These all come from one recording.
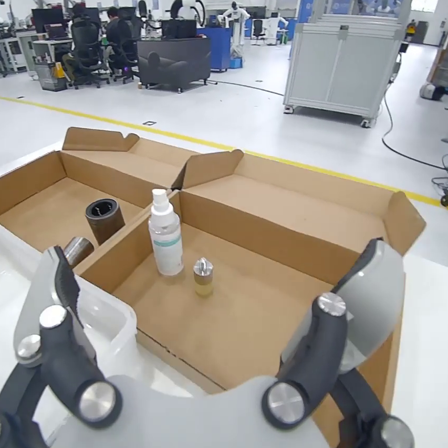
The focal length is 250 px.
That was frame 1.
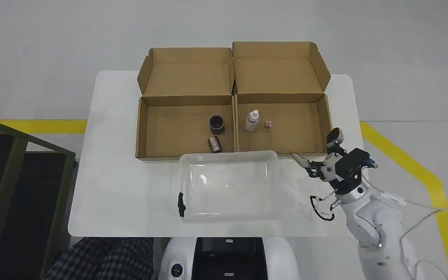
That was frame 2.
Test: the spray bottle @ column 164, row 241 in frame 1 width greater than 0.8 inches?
Yes.

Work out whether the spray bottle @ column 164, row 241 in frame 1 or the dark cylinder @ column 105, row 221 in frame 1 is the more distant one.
The dark cylinder.

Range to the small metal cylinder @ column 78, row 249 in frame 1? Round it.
14 inches.

